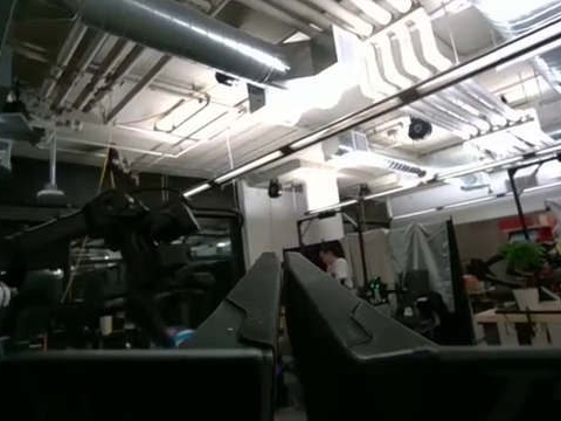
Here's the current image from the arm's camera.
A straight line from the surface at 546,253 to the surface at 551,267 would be 0.1 meters long.
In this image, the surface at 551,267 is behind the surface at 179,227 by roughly 1.9 meters.
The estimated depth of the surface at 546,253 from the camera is 2.5 meters.
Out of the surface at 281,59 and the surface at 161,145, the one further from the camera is the surface at 161,145.
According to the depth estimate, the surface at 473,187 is 4.9 meters from the camera.
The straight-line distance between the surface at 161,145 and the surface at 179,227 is 3.6 meters.
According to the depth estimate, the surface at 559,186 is 4.1 meters from the camera.
